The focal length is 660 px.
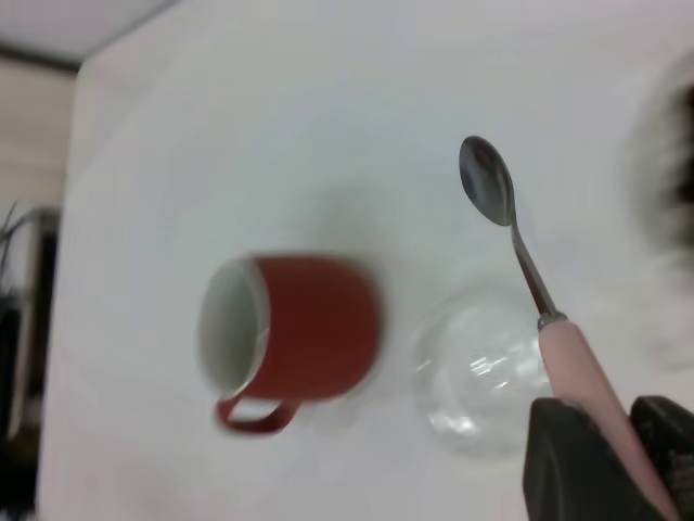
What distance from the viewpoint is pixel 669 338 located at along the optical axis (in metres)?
0.28

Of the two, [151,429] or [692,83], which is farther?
[151,429]

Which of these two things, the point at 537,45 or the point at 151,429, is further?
the point at 151,429

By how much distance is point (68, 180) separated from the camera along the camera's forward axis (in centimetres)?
87.6

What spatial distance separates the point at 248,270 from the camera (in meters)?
0.36

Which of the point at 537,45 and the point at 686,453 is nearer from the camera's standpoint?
the point at 686,453

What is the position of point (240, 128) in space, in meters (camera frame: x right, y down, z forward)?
(-0.084, -0.115, 0.551)

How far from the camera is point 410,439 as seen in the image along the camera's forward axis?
0.38 m

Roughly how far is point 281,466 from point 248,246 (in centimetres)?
17.0

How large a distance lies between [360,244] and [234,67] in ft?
0.77

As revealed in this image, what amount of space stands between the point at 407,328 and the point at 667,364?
0.15 meters

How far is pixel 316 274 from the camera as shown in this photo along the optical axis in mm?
377

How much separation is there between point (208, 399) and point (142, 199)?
245mm

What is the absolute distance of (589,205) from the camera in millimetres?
306

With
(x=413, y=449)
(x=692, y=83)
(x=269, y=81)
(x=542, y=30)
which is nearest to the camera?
(x=692, y=83)

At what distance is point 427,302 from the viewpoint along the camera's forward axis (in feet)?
1.23

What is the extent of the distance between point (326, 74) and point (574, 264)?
9.34 inches

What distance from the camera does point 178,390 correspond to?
23.63 inches

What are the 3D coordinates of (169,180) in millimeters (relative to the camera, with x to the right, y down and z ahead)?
(-167, -84, 646)

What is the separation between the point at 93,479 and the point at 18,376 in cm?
60.0

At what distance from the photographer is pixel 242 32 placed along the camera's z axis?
0.56 m

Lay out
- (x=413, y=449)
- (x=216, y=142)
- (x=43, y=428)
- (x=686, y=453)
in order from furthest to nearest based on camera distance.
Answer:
1. (x=43, y=428)
2. (x=216, y=142)
3. (x=413, y=449)
4. (x=686, y=453)

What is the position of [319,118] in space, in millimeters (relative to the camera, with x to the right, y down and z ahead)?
(-16, -105, 467)
